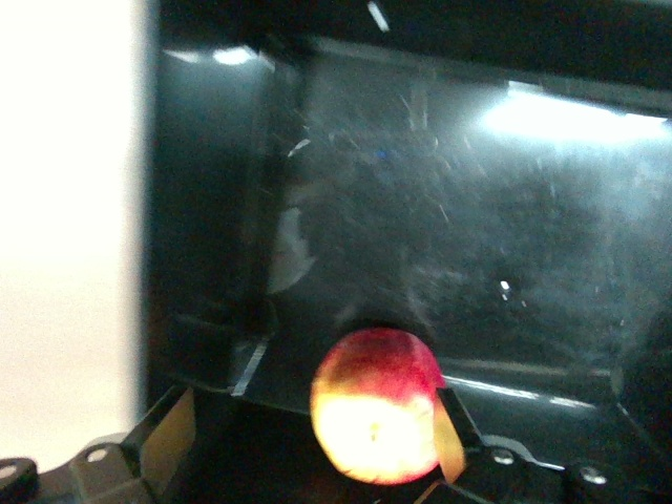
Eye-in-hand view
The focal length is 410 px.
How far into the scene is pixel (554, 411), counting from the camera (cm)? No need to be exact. It's roughly 24 cm from the lens.
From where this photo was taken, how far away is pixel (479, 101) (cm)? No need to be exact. The depth is 20 cm.
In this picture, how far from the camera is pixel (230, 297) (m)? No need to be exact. 0.24 m from the camera.
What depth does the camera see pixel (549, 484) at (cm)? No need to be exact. The camera is 10 cm from pixel (549, 484).
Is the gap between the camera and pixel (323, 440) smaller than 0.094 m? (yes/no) No.
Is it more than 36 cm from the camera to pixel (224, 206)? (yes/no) No.
